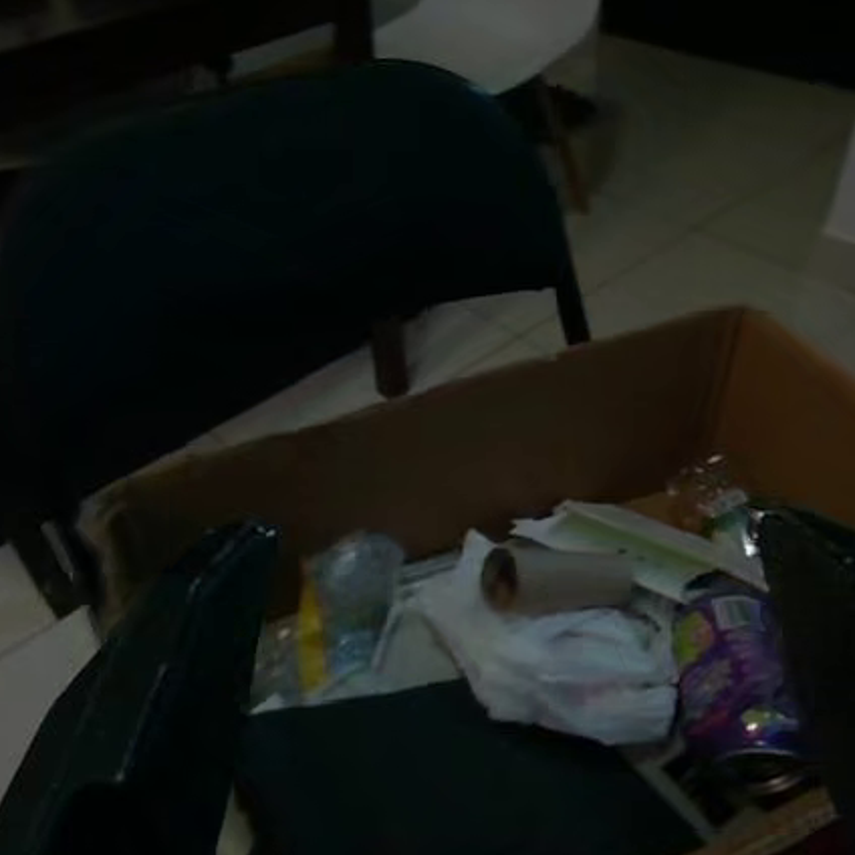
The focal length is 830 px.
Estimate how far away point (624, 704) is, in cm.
48.0
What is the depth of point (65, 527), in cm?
55.4
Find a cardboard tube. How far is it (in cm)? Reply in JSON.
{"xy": [523, 581], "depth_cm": 49.5}
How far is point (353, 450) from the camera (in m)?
0.549
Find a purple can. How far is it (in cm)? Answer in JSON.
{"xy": [739, 714], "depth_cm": 46.5}
